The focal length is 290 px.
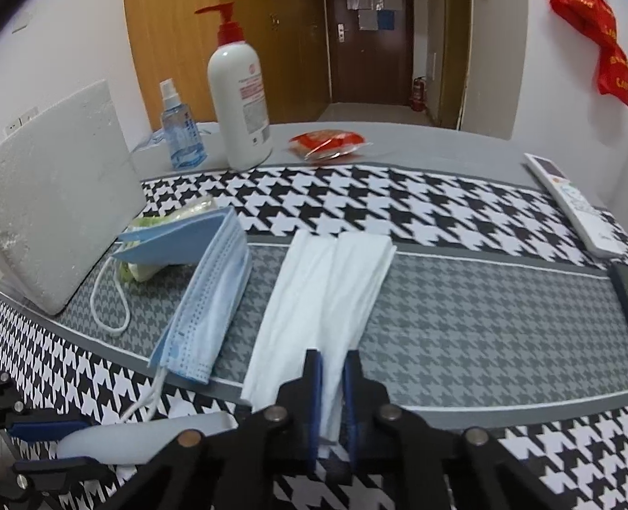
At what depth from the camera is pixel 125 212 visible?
0.257 meters

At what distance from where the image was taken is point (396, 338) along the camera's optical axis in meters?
0.140

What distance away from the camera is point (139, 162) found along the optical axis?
16.64 inches

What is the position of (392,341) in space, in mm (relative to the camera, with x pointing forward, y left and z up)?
(140, -41, -45)

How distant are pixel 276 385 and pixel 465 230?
6.92 inches

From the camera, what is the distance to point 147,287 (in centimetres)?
18.9

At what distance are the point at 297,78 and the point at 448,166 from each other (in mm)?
2285

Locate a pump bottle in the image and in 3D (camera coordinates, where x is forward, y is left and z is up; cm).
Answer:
[241,105], at (25.6, 7.6, 15.5)

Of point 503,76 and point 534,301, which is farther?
point 503,76

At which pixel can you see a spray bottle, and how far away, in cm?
(179, 128), 31.2 cm

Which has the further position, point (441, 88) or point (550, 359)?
point (441, 88)

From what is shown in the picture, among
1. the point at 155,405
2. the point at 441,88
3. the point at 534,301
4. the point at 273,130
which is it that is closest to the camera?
the point at 155,405

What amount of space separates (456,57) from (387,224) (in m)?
2.609

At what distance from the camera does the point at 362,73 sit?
9.943 ft

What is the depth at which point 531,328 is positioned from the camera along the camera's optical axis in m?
0.130

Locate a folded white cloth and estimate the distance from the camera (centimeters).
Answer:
[326, 289], 15.1 centimeters

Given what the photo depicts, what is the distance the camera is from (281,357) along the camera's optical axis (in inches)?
5.11

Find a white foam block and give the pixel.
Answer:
(54, 197)

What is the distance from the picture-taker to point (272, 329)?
0.142m

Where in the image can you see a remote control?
[571, 206]

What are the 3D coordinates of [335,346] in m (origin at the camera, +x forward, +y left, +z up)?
(0.129, -0.010, -0.043)

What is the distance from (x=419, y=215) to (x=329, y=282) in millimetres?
108
